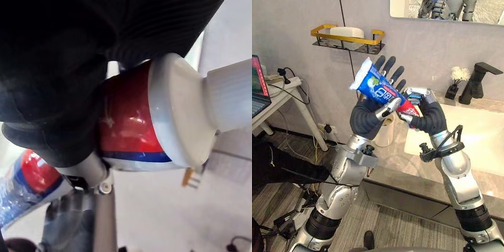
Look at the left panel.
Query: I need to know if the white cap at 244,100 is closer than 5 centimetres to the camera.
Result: No.
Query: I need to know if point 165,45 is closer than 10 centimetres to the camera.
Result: Yes.
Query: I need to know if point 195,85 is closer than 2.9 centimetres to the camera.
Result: No.
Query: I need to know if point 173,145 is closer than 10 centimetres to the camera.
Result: Yes.
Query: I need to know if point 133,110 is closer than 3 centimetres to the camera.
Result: No.
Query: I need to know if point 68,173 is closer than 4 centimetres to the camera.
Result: No.
